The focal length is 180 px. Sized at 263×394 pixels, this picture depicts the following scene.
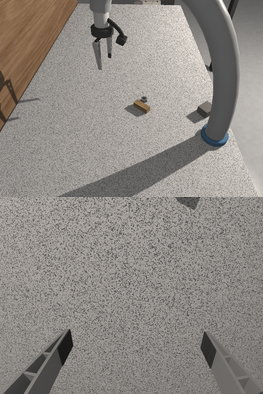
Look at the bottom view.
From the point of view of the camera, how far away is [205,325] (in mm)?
268

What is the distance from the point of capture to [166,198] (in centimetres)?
20.7

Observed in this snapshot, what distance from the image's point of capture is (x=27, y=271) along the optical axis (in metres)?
0.24

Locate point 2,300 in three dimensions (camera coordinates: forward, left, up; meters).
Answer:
(0.255, 0.223, -0.008)

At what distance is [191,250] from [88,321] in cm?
18.1

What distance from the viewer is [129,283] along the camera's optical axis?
246 millimetres

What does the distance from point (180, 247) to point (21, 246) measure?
0.23 meters

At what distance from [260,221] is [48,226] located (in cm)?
31.6

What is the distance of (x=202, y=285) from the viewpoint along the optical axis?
0.809 feet

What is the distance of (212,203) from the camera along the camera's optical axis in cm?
20.7

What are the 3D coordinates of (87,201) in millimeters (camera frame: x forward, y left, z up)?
(209, 59, 123)

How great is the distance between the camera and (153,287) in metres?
0.25

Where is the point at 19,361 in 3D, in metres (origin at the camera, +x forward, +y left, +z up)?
(0.299, 0.230, -0.133)

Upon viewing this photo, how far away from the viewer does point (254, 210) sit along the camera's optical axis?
0.21 metres

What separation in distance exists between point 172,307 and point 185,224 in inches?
4.71

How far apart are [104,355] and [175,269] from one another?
18.0 centimetres

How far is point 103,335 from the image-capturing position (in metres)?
0.27
